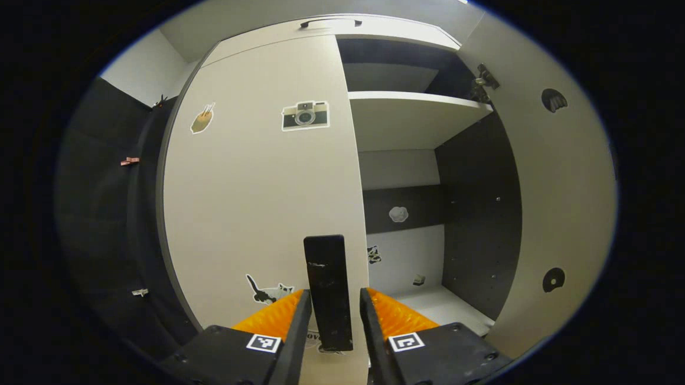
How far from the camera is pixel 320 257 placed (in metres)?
0.131

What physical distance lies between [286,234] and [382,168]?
0.367 metres

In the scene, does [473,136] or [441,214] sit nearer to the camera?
[473,136]

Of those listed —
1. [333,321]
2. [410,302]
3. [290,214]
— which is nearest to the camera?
[333,321]

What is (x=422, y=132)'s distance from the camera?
355 millimetres

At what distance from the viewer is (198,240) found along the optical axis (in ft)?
0.546

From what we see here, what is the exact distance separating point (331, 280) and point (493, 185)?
31.5 cm

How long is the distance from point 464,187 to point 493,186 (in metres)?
0.099

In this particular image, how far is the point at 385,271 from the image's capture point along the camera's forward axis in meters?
0.459

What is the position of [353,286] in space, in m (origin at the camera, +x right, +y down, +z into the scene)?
(0.012, 0.105, 0.165)

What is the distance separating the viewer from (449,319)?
27.3 centimetres

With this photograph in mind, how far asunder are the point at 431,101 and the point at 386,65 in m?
0.183

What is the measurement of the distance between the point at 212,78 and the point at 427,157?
1.758 feet

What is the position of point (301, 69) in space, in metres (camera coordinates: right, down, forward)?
(-0.050, -0.183, 0.193)

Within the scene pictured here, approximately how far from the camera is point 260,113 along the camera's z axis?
7.25 inches

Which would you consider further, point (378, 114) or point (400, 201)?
point (400, 201)

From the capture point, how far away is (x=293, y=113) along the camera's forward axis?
184 mm

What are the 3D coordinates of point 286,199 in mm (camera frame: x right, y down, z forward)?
(-54, 7, 174)

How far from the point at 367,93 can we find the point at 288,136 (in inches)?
5.36

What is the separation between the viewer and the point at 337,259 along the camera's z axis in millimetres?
131

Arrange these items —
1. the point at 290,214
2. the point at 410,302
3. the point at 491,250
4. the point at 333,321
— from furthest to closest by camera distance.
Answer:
the point at 410,302 > the point at 491,250 > the point at 290,214 > the point at 333,321

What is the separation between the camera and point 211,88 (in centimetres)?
18.9

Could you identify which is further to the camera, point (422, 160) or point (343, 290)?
point (422, 160)
